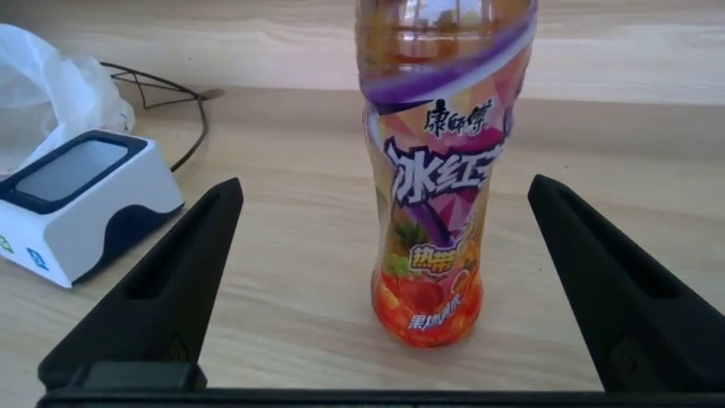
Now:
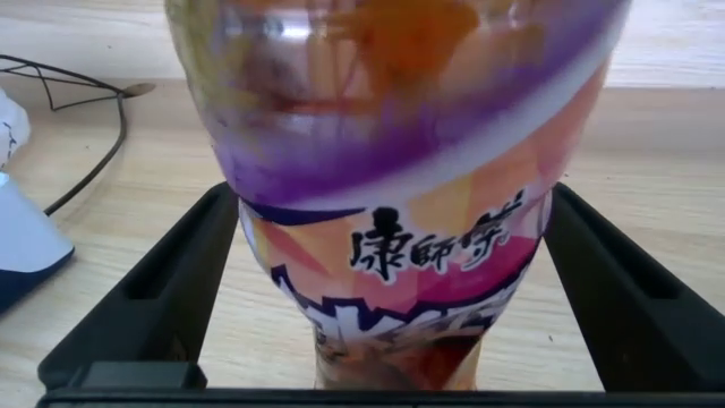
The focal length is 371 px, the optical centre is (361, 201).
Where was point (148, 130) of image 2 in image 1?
[225, 125]
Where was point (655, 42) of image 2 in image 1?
[652, 63]
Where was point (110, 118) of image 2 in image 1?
[193, 115]
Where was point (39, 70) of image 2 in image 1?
[136, 77]
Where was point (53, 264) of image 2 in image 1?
[170, 212]
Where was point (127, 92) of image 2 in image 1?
[203, 96]
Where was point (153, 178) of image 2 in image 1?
[234, 159]
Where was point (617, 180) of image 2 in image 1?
[609, 170]
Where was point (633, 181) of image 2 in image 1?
[622, 171]
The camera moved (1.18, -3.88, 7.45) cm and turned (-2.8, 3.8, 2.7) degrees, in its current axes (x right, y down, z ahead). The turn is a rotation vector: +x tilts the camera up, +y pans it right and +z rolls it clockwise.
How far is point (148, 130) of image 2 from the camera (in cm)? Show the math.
In image 1: (225, 125)
Lens distortion: small
Corrected for the turn = (225, 125) rotated by (2.8, -3.8, -2.7) degrees = (191, 111)
Parallax in x = 191 - 148 = 43 px
Pixels from centre = 191 - 361 = -170 px
Depth = (focal length * move right - pixels from centre * move ahead) / parallax = (371 * 1.18 - (-170) * 7.45) / 43 = (437.78 - (-1266.5)) / 43 = 1704.28 / 43 = 39.6 cm
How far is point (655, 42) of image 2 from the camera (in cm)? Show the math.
In image 1: (652, 63)
Lens distortion: small
Corrected for the turn = (652, 63) rotated by (2.8, -3.8, -2.7) degrees = (612, 36)
Parallax in x = 612 - 655 = -43 px
Pixels from centre = 612 - 361 = 251 px
Depth = (focal length * move right - pixels from centre * move ahead) / parallax = (371 * 1.18 - 251 * 7.45) / (-43) = (437.78 - 1869.95) / (-43) = -1432.17 / (-43) = 33.3 cm
